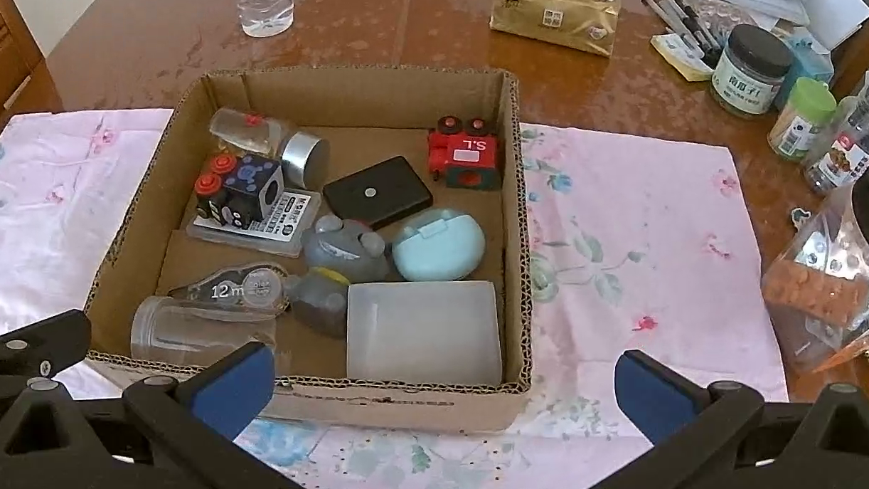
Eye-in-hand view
**Grasp planning: width of the small red toy car located at (462, 149)?**
Around 2.0 inches

**What distance is the shallow brown cardboard box located at (375, 113) from the camera at?**
Around 16.5 inches

**Quick check: how far is the shallow brown cardboard box located at (375, 113) from the small red toy car located at (462, 149)?**
Around 3.5 inches

**Give me the range from the camera to the small red toy car located at (462, 149).**
Around 14.9 inches

